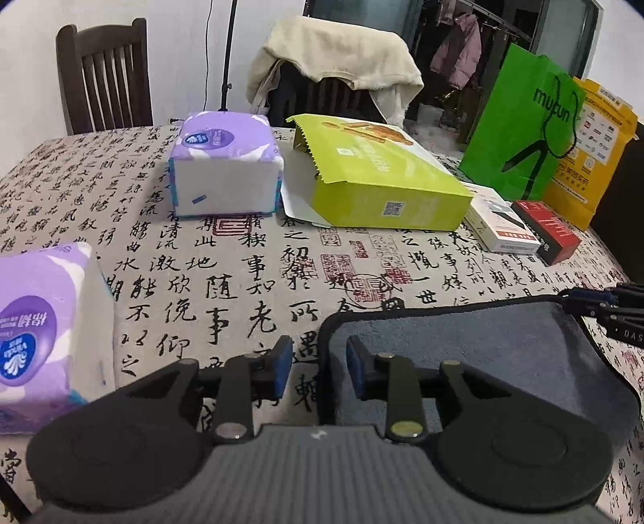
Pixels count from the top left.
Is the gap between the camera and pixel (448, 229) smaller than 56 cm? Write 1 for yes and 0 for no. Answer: 1
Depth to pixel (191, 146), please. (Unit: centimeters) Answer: 22.1 cm
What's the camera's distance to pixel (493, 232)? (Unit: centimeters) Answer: 30.8 cm
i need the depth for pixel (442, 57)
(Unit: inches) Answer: 86.4 in
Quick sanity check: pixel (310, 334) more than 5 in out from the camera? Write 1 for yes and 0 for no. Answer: 1
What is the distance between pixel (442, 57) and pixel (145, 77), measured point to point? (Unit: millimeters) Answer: 2714 mm
